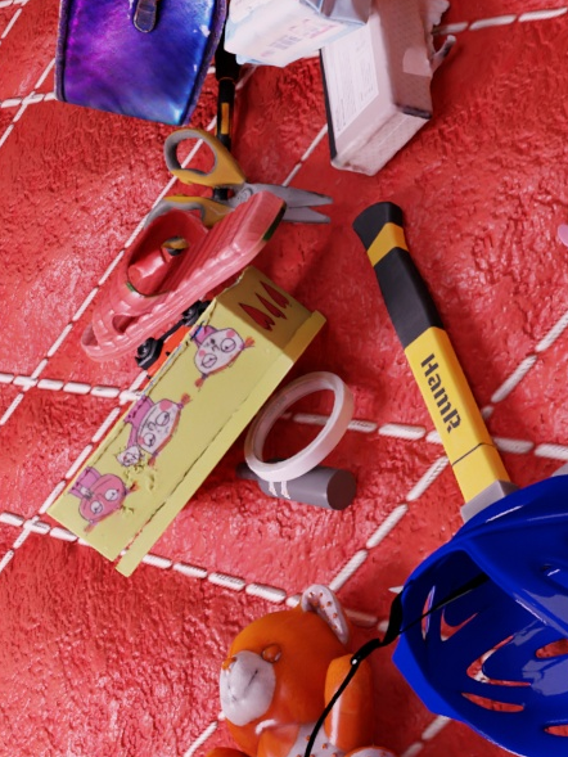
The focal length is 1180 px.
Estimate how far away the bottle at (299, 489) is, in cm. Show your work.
Edge pixels: (236, 469), (355, 493)
True size parallel to the image plane ≈ 9.0 cm
Apparent size = √((355 − 236)² + (493 − 469)²) = 121 px
Depth = focal length × true size ÷ apparent size = 1180 × 9.0 ÷ 121 = 87.8 cm
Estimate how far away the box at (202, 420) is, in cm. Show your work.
Edge pixels: (284, 289), (85, 544)
True size parallel to the image plane ≈ 24.3 cm
Apparent size = √((284 − 85)² + (544 − 289)²) = 323 px
Depth = focal length × true size ÷ apparent size = 1180 × 24.3 ÷ 323 = 88.8 cm
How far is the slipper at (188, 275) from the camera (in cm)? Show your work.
Edge pixels: (84, 352), (275, 195)
True size parallel to the image plane ≈ 20.0 cm
Apparent size = √((275 − 84)² + (352 − 195)²) = 247 px
Depth = focal length × true size ÷ apparent size = 1180 × 20.0 ÷ 247 = 95.5 cm
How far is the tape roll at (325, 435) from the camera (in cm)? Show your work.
Edge pixels: (252, 472), (343, 381)
True size parallel to the image plane ≈ 9.5 cm
Apparent size = √((343 − 252)² + (472 − 381)²) = 129 px
Depth = focal length × true size ÷ apparent size = 1180 × 9.5 ÷ 129 = 86.9 cm
